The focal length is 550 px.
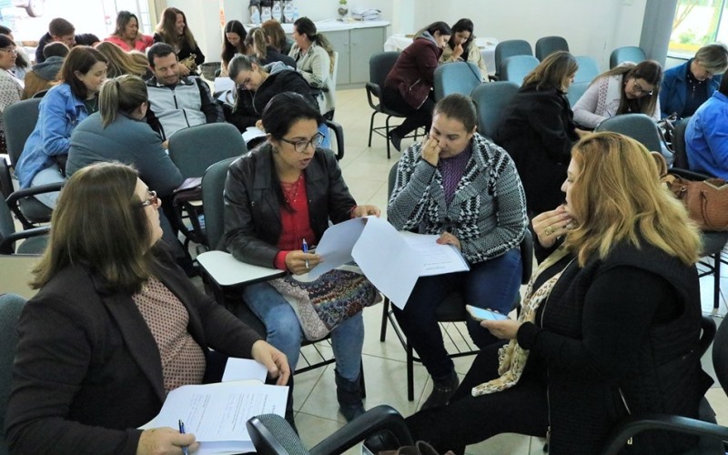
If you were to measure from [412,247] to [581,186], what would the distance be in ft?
2.40

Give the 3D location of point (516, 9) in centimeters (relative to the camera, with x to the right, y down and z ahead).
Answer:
(201, -288, 728)

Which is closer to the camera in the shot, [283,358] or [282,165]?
[283,358]

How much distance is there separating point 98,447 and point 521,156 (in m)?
2.62

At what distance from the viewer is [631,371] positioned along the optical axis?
4.32ft

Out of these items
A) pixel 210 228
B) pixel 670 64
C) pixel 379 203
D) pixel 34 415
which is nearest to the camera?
pixel 34 415

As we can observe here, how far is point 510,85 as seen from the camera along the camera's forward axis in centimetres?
369

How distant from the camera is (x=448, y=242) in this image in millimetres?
2062

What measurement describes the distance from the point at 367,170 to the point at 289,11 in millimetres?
3984

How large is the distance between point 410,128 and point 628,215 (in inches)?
148

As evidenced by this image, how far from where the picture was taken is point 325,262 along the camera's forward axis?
6.01 ft

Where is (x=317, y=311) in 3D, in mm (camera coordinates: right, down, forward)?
(-157, 282, 1844)

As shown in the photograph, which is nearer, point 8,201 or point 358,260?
point 358,260

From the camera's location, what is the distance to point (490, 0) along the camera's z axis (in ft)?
24.1

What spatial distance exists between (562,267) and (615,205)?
28 cm

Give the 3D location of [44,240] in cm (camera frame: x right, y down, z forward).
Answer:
(-142, 6, 244)

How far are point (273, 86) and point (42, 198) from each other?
60.0 inches

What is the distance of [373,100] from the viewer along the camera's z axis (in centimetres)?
728

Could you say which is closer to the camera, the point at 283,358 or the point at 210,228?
the point at 283,358

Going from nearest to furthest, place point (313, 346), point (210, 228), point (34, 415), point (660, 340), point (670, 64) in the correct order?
point (34, 415) < point (660, 340) < point (210, 228) < point (313, 346) < point (670, 64)

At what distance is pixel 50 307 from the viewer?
1152mm

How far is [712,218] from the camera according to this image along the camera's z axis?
2.40m

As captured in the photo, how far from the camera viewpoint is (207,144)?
272 centimetres
